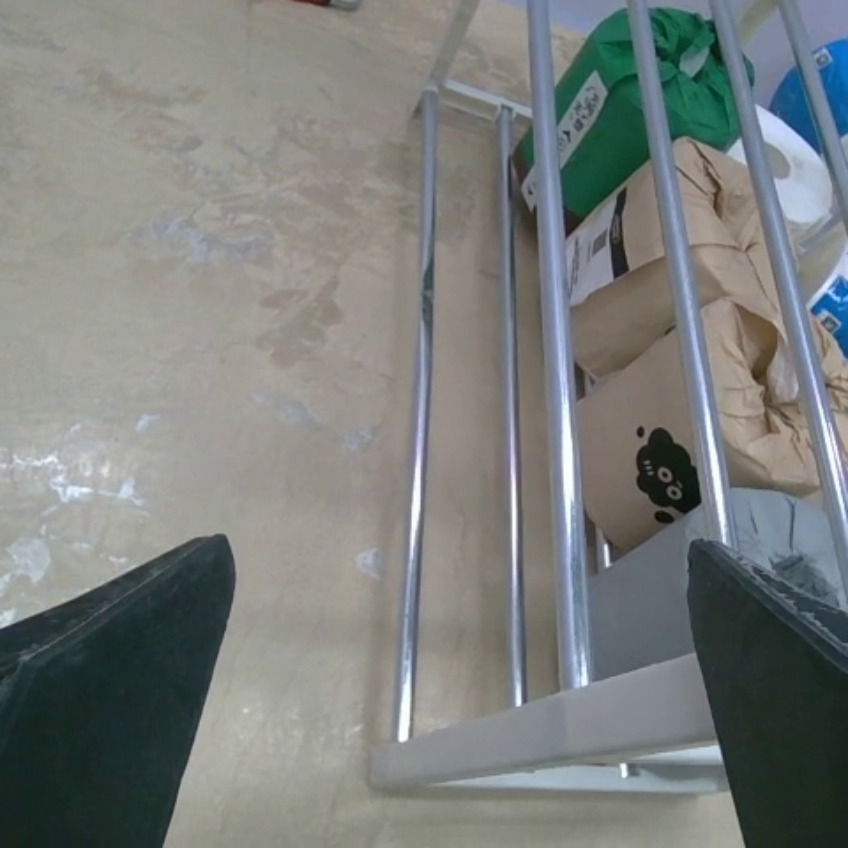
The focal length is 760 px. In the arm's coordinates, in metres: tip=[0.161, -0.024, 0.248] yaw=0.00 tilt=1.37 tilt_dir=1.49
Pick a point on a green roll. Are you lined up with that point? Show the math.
Green roll: pixel (598, 96)
Going straight down, the gripper lands at: (267, 724)
Error right in the picture ≈ 0.119 m
Error up in the picture ≈ 0.332 m
Picture right, in the arm's axes = (cos(yaw), sin(yaw)) = (cos(0.00), sin(0.00)) = (1.000, 0.000)
Picture up, in the arm's axes = (-sin(yaw), cos(yaw)) = (0.000, 1.000)
Move = error right · picture right + error up · picture up = 0.119 · (1.000, 0.000) + 0.332 · (0.000, 1.000) = (0.119, 0.332) m
Goal = tip + move = (0.161, -0.024) + (0.119, 0.332) = (0.280, 0.308) m
Distance to move = √(0.119² + 0.332²) = 0.353 m
Lined up (within 0.02 m)? 0.353 ≥ 0.02, so no
